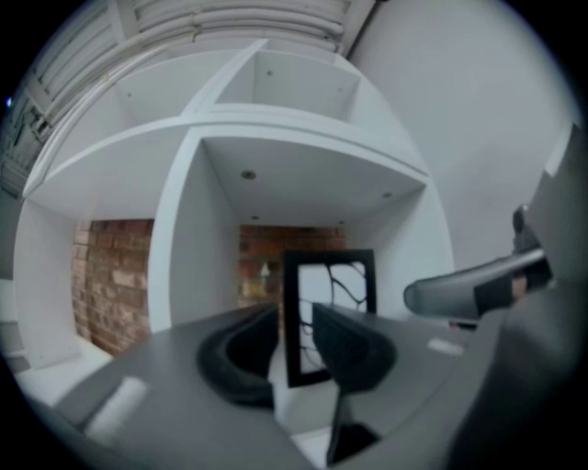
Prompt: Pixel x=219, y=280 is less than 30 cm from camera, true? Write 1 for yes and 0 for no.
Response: 1

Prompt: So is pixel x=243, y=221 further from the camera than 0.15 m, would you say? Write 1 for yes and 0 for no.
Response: 1

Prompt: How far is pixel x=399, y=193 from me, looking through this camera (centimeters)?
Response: Depth: 16.4 cm.

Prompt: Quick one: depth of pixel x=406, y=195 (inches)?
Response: 6.6 in from the camera.

